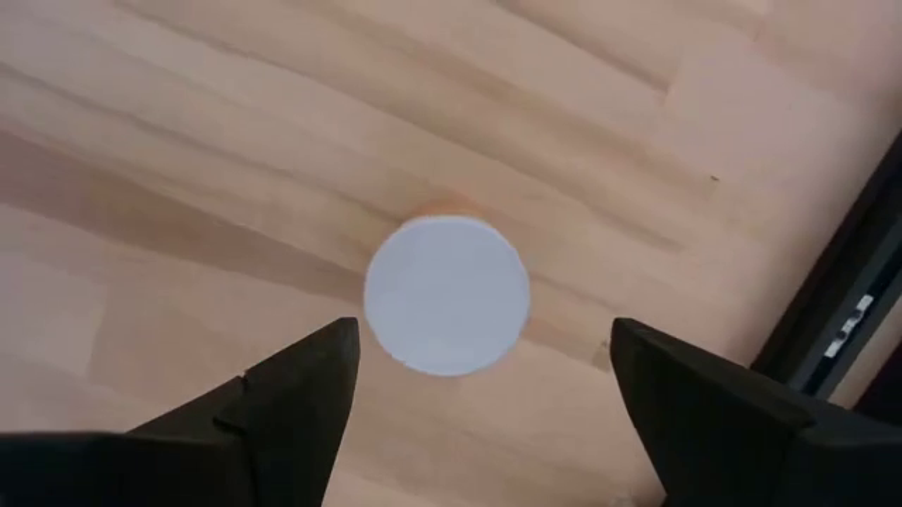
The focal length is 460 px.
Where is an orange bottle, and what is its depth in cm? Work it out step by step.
Position in the image: (447, 293)
Opposite edges: (392, 233), (501, 358)
Span in pixels = √((501 − 392)² + (358 − 233)²) = 166 px
True span ≈ 4.6 cm
Depth = focal length × true span ÷ span in pixels = 460 × 4.6 ÷ 166 = 12.7 cm
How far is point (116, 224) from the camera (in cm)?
18.6
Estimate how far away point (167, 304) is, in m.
0.194
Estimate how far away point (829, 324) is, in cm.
18.2
